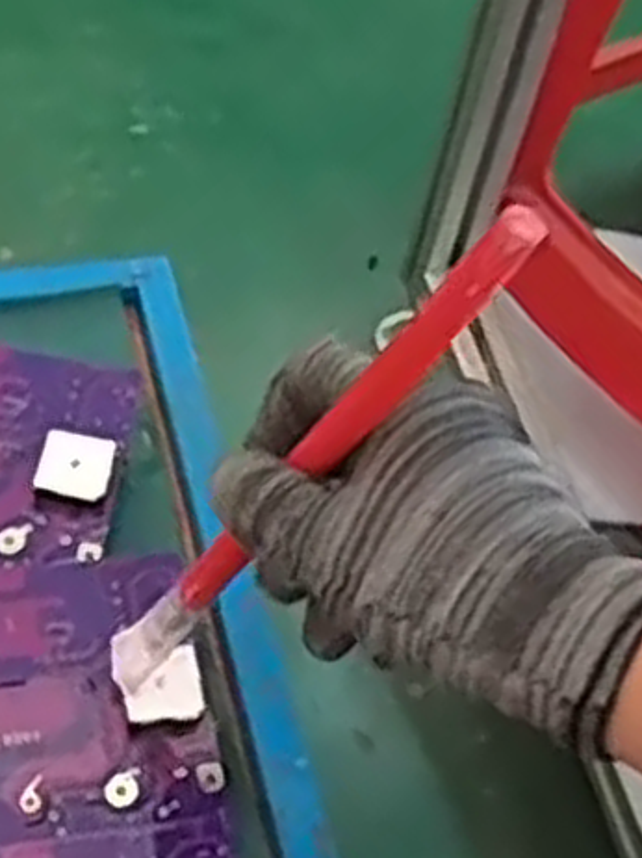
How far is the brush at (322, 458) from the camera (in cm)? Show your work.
Edges: (537, 215), (114, 680)
True size parallel to the image plane ≈ 19.7 cm
Apparent size = √((537 − 114)² + (680 − 215)²) = 629 px
Focal length ≈ 1400 px
Depth = focal length × true size / apparent size = 1400 × 19.7 / 629 = 43.8 cm
